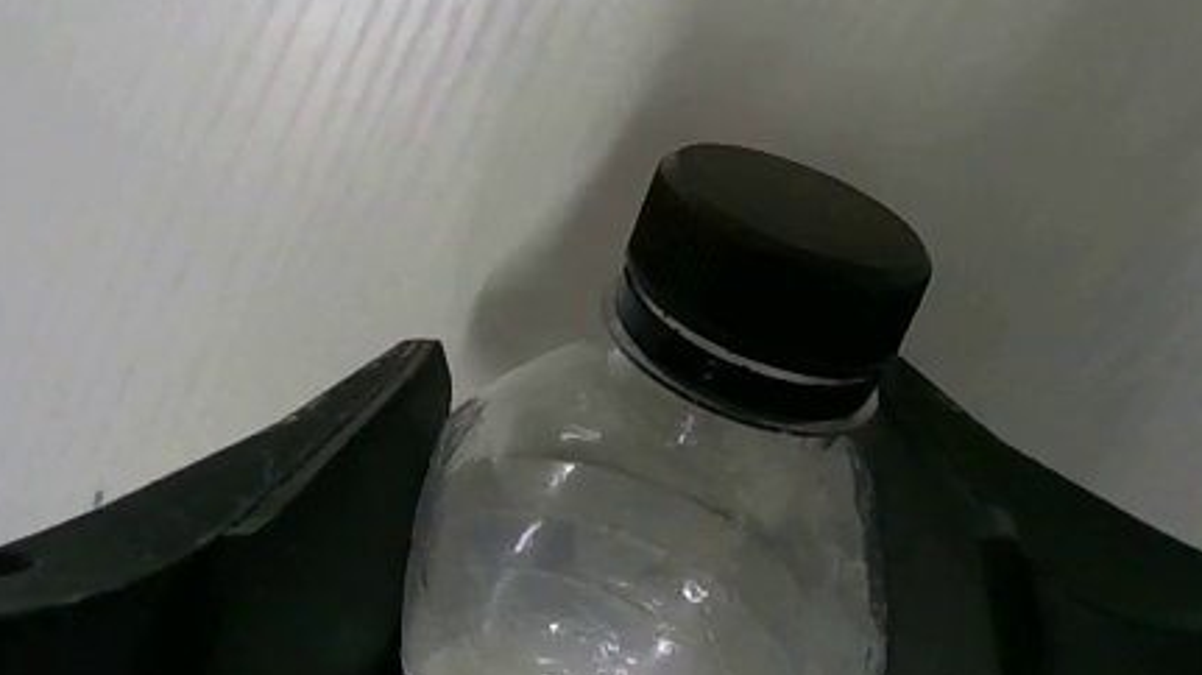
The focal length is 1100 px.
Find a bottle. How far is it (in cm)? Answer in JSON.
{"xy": [645, 606], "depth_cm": 10.9}
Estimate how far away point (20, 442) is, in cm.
18.3
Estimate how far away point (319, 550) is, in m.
0.097
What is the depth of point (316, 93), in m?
0.150
